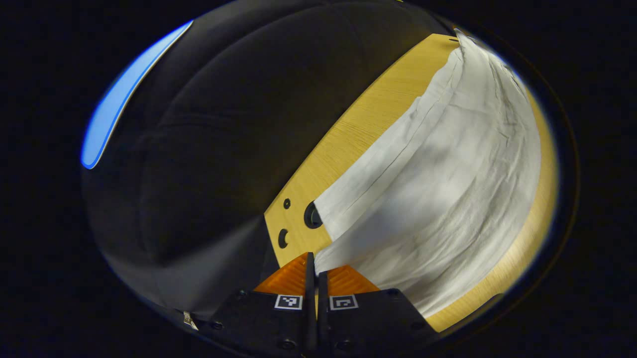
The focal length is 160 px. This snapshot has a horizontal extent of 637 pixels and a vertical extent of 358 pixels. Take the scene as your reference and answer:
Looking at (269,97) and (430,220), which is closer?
(430,220)

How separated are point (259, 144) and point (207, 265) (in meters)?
0.362

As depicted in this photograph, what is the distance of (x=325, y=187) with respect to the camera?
263 millimetres

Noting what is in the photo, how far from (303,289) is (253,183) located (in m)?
0.256

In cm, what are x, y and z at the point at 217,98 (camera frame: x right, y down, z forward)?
(-13.4, -12.6, 15.0)

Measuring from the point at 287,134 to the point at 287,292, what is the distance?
0.259 meters

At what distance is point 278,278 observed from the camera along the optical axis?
8.8 centimetres

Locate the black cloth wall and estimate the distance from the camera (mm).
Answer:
(209,148), 193 mm

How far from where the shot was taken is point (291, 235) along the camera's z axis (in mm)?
272

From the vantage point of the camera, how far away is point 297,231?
0.266 metres

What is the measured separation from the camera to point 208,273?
270 millimetres

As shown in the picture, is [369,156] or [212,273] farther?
[212,273]

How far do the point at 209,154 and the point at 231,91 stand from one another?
0.363ft

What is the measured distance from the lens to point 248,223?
1.154 feet

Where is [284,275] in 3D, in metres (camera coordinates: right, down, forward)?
(-0.024, 0.075, 0.094)

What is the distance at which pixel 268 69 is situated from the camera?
0.523ft

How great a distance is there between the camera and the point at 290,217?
294mm

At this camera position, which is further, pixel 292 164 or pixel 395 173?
pixel 292 164

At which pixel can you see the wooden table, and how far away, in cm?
(358, 134), 26.1 cm
